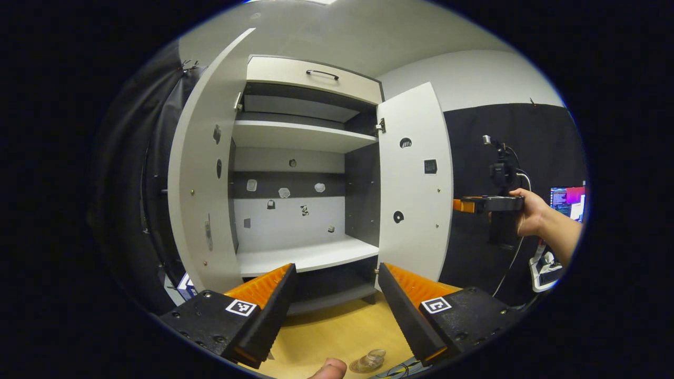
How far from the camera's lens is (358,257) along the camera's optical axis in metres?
0.504

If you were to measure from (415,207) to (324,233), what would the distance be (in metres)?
0.451

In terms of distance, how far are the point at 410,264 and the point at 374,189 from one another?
0.316m

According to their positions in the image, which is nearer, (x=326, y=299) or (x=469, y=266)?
(x=326, y=299)

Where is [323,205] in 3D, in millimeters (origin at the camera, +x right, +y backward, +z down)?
(-53, -737, 67)

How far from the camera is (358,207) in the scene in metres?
0.677

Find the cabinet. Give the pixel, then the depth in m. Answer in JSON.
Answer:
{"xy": [310, 158], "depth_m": 0.704}

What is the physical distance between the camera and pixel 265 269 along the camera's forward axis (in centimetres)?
39.3

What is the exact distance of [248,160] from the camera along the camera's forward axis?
59.5 centimetres

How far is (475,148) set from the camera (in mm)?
1040

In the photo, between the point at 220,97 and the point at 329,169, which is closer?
the point at 220,97

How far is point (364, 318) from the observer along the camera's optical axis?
1.545ft

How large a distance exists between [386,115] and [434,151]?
0.773 feet

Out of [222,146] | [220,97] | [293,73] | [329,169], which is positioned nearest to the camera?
[220,97]

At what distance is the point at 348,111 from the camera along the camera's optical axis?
61.2cm

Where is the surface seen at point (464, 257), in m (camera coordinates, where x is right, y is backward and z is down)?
(1.032, -0.957, 0.589)

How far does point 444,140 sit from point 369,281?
62.0cm

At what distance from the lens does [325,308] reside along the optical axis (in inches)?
16.72

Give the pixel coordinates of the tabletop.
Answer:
(337, 331)
